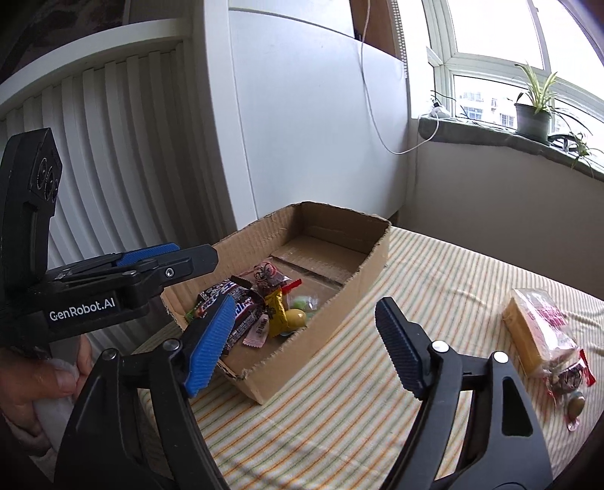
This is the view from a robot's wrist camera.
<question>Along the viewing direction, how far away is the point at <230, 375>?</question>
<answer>131 mm</answer>
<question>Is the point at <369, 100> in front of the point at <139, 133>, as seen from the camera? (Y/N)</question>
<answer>N</answer>
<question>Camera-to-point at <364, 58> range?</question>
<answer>397 mm</answer>
